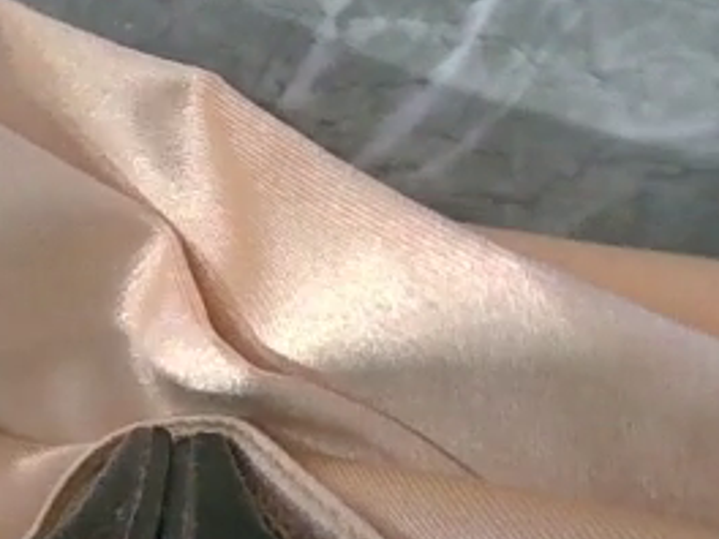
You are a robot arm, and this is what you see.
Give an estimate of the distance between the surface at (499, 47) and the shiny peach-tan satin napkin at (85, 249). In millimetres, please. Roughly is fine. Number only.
56
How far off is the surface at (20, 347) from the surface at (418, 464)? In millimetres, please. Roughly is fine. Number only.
55
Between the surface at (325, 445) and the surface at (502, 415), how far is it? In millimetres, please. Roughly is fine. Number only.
22
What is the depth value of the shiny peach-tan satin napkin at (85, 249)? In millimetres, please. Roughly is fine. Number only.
147
